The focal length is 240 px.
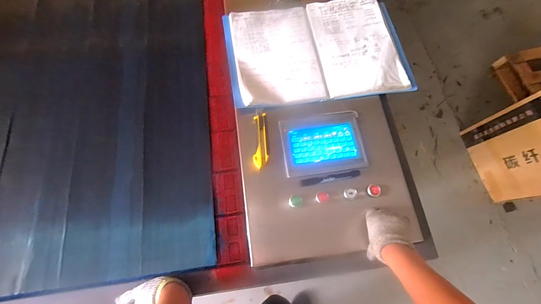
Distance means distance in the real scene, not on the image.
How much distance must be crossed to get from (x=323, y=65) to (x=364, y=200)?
0.37 metres

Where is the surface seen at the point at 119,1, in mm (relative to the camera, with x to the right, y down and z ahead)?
(-481, -480, 762)

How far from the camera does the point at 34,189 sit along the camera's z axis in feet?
1.77

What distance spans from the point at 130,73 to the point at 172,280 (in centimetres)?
53.4

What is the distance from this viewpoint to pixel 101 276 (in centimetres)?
49.2

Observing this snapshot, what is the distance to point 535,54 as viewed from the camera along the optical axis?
1522 millimetres

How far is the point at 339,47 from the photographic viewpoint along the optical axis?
0.67m

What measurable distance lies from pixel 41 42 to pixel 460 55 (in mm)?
2084

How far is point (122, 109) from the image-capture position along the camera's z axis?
0.61m

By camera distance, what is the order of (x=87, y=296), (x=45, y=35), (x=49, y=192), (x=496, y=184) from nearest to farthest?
(x=87, y=296) < (x=49, y=192) < (x=45, y=35) < (x=496, y=184)

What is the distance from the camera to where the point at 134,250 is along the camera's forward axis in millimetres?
499

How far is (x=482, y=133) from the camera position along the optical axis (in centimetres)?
128.8

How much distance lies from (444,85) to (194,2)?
1550 mm

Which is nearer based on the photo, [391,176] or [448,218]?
[391,176]

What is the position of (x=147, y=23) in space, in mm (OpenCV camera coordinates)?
(-380, -397, 738)

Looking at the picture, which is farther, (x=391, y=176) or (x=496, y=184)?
(x=496, y=184)

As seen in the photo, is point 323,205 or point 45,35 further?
point 45,35

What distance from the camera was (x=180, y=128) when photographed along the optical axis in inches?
23.30

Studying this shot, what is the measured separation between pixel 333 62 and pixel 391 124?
0.734 ft

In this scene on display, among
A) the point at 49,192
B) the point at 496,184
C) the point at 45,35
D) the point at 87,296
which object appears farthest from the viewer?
the point at 496,184

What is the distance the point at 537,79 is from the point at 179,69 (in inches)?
78.32

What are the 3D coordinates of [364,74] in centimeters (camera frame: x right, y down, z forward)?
(25.2, -20.7, 63.9)

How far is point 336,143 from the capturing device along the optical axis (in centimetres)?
58.0
